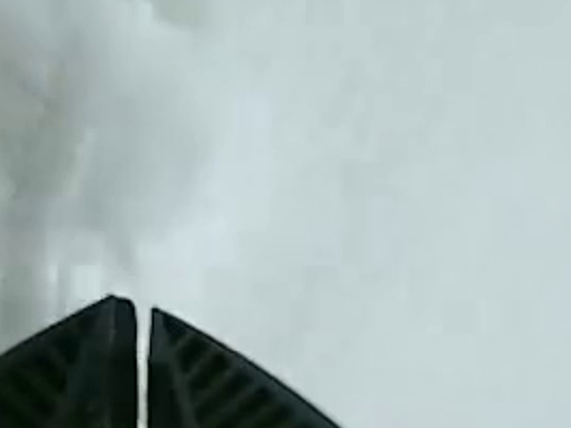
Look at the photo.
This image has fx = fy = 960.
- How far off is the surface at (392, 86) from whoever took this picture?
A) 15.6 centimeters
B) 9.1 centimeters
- A)
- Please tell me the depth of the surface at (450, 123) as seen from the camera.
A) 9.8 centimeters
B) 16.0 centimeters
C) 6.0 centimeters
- B)
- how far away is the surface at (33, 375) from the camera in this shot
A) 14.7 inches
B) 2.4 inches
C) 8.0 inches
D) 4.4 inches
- D)
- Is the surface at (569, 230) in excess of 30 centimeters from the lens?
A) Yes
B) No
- B)
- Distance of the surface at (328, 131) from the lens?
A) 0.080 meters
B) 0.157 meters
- B)
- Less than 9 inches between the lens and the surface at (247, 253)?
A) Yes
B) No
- A)
